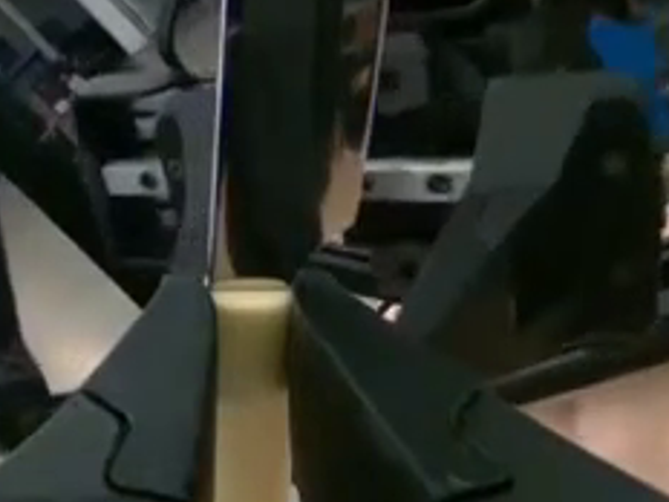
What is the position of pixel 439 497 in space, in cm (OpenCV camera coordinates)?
(0.6, 1.5, 6.2)

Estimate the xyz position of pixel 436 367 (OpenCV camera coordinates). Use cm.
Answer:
(0.8, 0.9, 8.1)

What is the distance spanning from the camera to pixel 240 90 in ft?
0.346

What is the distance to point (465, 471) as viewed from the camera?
2.55 inches

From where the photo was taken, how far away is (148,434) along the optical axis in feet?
0.220

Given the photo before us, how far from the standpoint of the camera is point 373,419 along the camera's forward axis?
72 millimetres

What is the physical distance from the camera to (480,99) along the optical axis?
225mm

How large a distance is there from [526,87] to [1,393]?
0.626 metres

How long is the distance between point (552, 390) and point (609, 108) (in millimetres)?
388

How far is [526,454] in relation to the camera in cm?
6.8

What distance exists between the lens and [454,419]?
7.2 centimetres

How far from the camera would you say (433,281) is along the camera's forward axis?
167mm

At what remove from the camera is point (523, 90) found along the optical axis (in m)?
0.190

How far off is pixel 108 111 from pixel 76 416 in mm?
198

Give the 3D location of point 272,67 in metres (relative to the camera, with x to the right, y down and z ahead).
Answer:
(-0.007, -0.021, 0.106)
